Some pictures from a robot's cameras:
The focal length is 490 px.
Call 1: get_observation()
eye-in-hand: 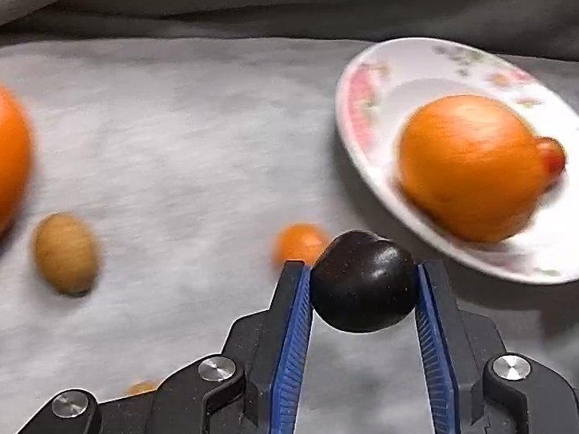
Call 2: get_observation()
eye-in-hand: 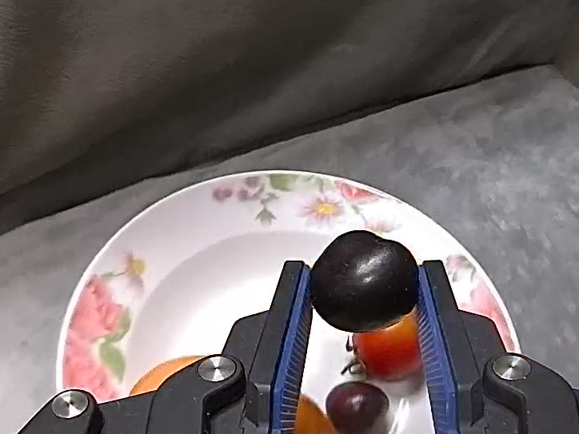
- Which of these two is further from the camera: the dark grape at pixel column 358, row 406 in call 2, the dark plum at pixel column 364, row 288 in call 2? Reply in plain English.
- My answer is the dark grape.
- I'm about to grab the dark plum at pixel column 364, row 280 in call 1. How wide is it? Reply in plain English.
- Best guess: 26 millimeters.
